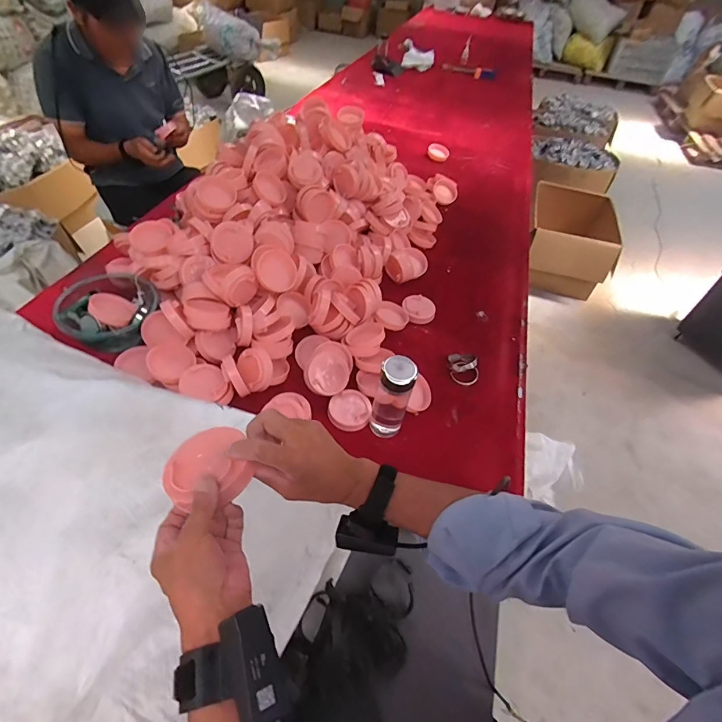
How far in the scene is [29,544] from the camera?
1.832ft

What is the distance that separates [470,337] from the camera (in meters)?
1.123

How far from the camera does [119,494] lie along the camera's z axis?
0.622 m

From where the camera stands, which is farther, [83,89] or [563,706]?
[83,89]

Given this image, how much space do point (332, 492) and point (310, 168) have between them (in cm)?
105.3

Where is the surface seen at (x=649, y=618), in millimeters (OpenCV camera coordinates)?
(196, 175, 269)

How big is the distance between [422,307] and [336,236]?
35.0cm

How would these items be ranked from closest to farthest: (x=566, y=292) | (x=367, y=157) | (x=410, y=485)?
1. (x=410, y=485)
2. (x=367, y=157)
3. (x=566, y=292)

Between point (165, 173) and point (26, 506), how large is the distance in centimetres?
173.1

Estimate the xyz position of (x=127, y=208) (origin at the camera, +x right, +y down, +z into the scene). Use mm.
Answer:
(-1078, -701, 1825)

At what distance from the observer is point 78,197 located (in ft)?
6.343

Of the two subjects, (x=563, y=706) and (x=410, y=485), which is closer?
(x=410, y=485)

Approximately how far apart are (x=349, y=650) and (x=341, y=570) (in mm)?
115

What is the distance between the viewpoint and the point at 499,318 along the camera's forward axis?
3.902 ft

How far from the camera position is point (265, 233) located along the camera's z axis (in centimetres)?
101.0

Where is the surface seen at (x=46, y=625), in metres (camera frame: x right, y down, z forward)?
(-0.419, 0.352, 0.527)

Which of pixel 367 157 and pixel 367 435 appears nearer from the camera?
pixel 367 435

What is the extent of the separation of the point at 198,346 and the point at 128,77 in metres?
1.385

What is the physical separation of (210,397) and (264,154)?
33.04 inches

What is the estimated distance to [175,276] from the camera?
0.963 metres

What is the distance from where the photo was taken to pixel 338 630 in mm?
594

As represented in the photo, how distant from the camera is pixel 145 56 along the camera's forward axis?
1.587 meters

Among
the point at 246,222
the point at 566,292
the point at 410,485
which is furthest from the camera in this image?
the point at 566,292
